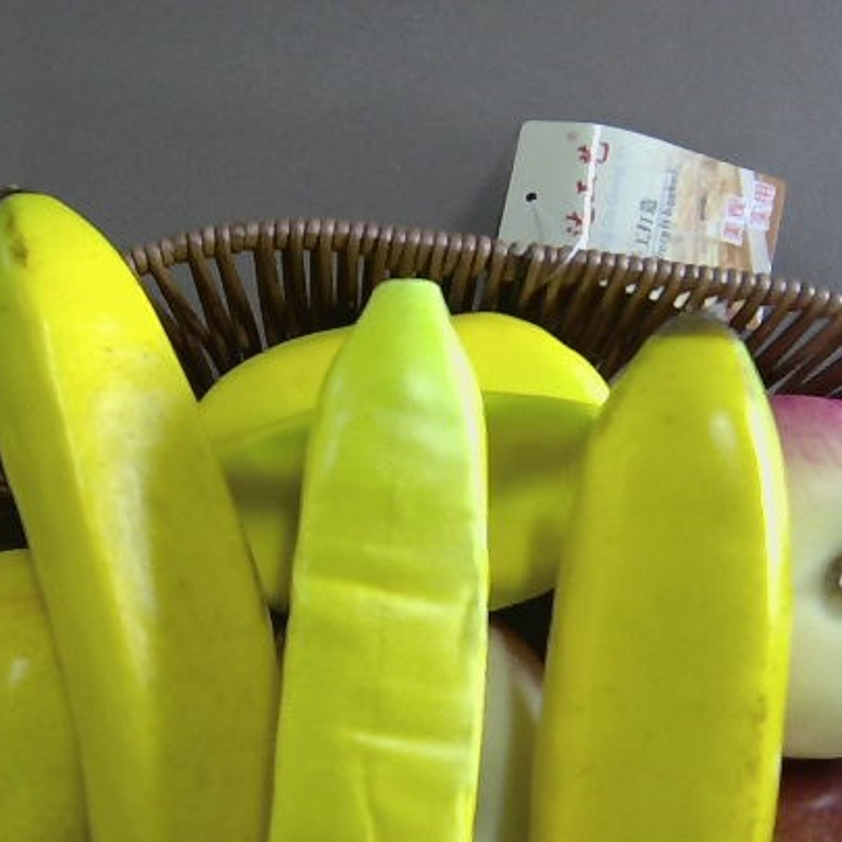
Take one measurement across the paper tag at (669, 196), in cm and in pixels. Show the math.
Physical size: about 7.2 cm
Edge pixels: (512, 178), (781, 210)
Size in pixels = sqrt((781 - 512)^2 + (210 - 178)^2) = 271 px
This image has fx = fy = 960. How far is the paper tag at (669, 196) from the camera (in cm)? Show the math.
Distance = focal length * physical size / size in pixels = 960 * 7.2 / 271 = 25.5 cm
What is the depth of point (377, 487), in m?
0.158
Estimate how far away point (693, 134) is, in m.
0.255
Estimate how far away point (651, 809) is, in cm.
15.8
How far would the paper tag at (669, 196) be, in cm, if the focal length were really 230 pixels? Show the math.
Distance = focal length * physical size / size in pixels = 230 * 7.2 / 271 = 6.1 cm
